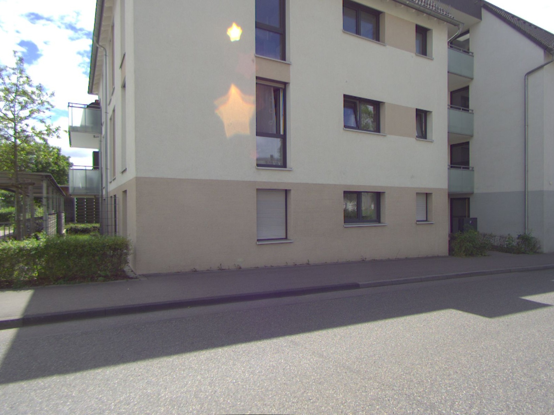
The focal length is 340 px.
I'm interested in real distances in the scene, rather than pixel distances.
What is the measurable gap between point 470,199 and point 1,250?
769 inches

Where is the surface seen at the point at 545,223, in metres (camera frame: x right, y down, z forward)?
(12.12, 0.73, 16.13)

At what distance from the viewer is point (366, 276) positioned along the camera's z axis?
310 inches

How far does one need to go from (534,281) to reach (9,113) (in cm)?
1293

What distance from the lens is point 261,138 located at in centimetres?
966

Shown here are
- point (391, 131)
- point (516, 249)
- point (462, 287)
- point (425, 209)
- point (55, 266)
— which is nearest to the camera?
point (55, 266)

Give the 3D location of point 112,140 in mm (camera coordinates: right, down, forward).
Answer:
(-5690, -2234, 11517)

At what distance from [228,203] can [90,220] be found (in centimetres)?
1871

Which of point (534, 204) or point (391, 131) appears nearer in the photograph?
point (391, 131)

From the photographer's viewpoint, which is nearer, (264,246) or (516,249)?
(264,246)

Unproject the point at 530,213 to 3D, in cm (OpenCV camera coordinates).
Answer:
(1143, 27, 1605)

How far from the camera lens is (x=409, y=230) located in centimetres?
1210

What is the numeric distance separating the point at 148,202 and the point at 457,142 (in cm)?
1762

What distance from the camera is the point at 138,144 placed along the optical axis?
7371 millimetres

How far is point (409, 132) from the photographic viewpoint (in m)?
12.1

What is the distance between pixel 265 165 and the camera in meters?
9.05

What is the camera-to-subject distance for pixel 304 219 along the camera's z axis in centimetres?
974

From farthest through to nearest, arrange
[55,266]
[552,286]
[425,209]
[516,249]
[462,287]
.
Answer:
[516,249] > [425,209] > [552,286] > [462,287] > [55,266]

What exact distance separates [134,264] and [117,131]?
4.06m

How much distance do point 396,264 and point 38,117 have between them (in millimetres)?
10105

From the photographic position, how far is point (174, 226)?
308 inches

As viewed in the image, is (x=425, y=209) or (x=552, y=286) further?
(x=425, y=209)

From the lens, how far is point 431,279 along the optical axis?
27.5ft
